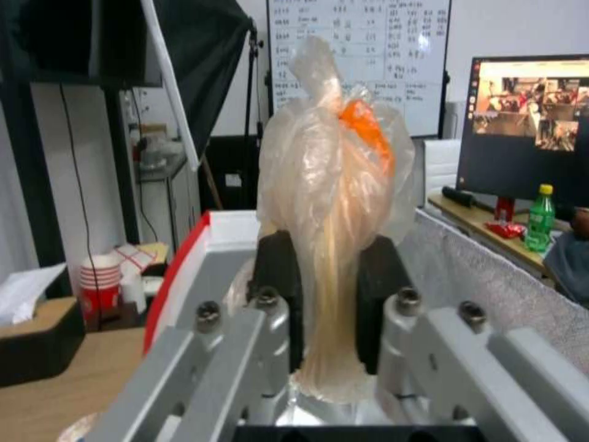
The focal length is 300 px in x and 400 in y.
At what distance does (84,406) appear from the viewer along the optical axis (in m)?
0.50

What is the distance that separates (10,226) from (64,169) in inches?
7.84

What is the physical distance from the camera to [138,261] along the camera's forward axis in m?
1.12

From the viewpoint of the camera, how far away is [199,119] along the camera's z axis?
1102mm

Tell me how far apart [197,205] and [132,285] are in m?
1.57

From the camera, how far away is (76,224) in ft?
2.96

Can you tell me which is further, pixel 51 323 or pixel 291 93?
pixel 291 93

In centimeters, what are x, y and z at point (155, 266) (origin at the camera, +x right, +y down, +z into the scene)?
(-53.7, 12.9, 113.6)

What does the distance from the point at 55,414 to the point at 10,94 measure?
1.602 feet

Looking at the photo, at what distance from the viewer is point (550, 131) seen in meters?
0.95

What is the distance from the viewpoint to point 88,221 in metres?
0.98

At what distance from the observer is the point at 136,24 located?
1014mm

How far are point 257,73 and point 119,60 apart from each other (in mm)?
1491

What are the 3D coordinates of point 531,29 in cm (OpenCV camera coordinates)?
(189.3, -115.8, 235.6)

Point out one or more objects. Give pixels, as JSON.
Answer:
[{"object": "clear bag", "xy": [331, 185]}]

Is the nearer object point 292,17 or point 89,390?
point 89,390

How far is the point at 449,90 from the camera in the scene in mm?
2448
